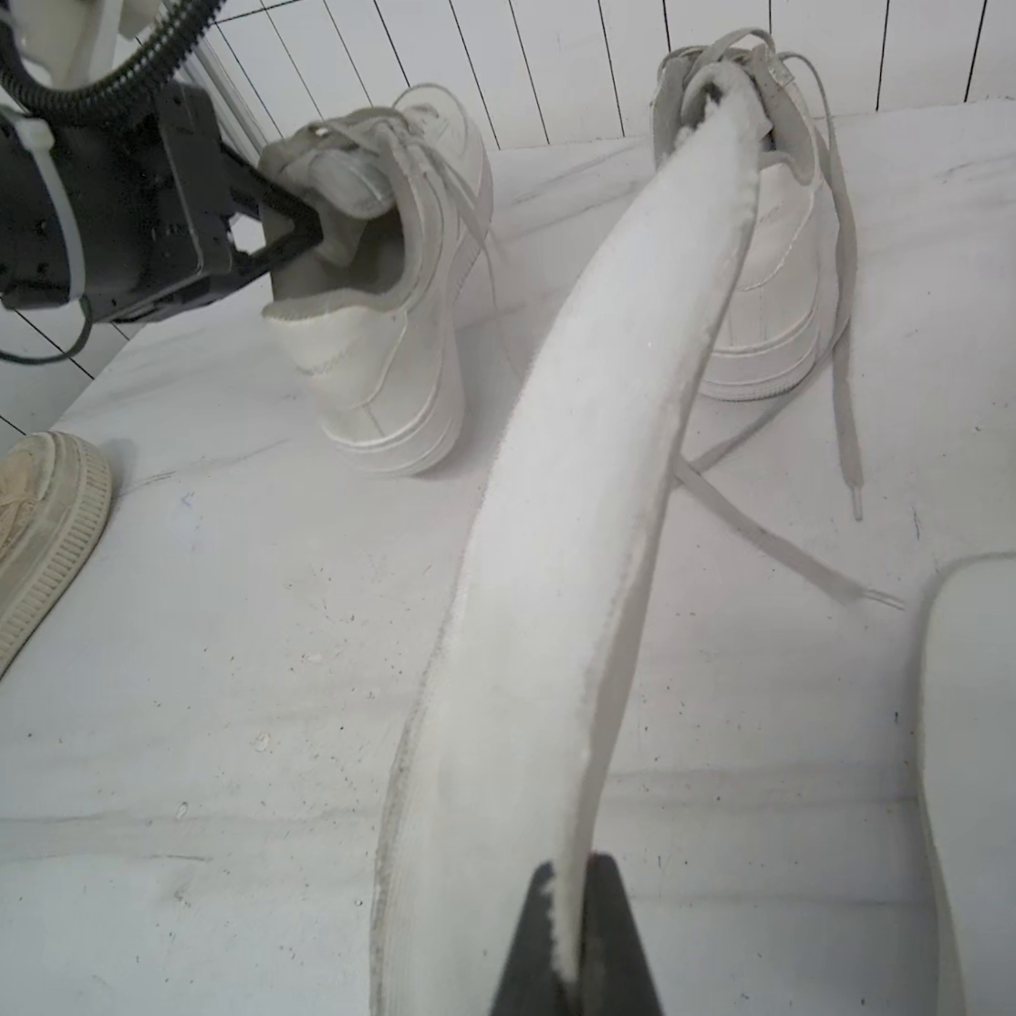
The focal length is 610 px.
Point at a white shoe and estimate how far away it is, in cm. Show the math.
Pixel: (386, 312)
Endpoints: (271, 280), (461, 280)
Size in pixels = 461 − 271 = 190 px
Physical size ≈ 9.5 cm
Distance = focal length × physical size / size in pixels = 610 × 9.5 / 190 = 30.5 cm
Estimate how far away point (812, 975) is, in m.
0.20
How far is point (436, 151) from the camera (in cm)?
32.1
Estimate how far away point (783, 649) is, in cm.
26.5
